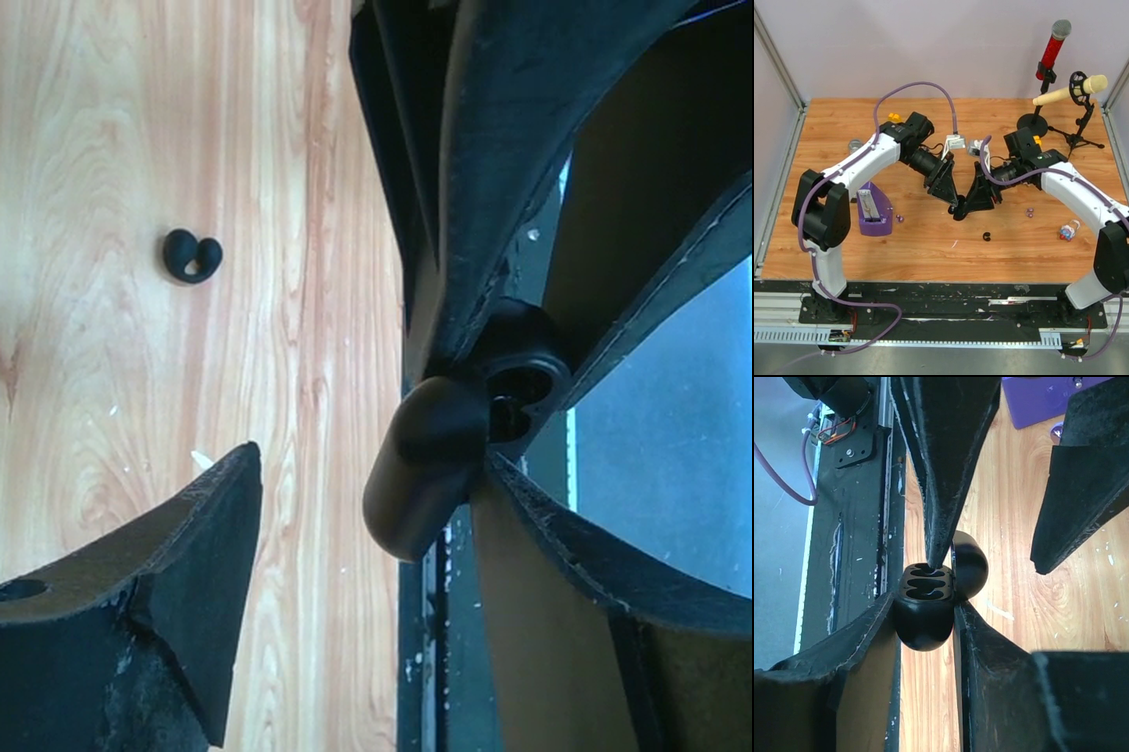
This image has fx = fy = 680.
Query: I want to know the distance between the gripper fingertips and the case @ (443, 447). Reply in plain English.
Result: The case @ (443, 447) sits 2.5 cm from the gripper's fingertips.
